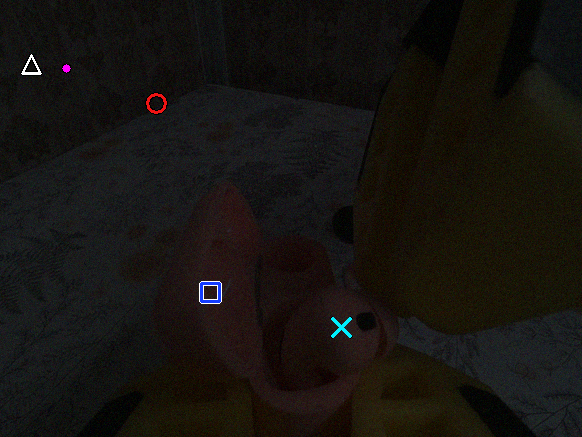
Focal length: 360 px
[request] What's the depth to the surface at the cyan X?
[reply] ~59 mm
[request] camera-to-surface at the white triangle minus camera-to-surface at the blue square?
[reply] ~420 mm
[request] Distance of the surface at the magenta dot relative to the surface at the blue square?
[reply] ~614 mm
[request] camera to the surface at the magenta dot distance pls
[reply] ~524 mm
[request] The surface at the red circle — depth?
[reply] ~697 mm
